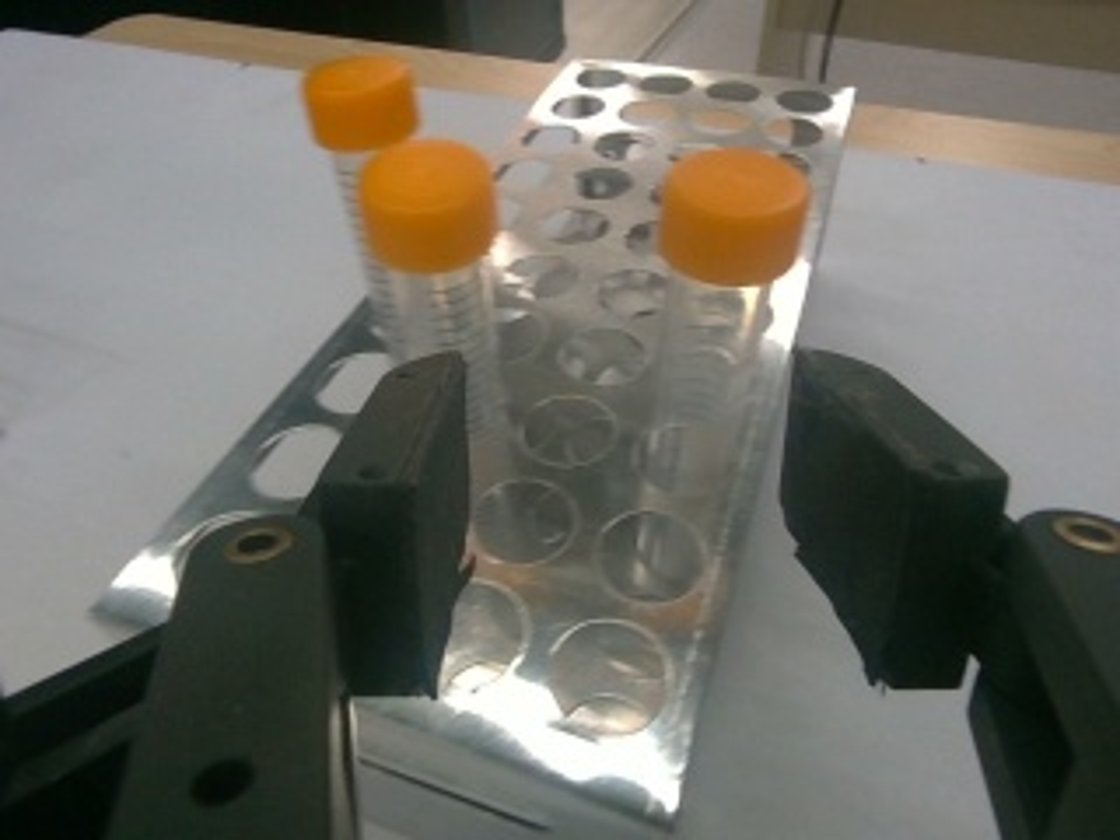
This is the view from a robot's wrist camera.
Query: Give your best guess for how wide the orange screw cap at (428,190) is. Answer in m.
Result: 0.020 metres.
Query: The orange screw cap at (428,190) — depth?
[A] 0.112 metres
[B] 0.065 metres
[C] 0.038 metres
Result: A
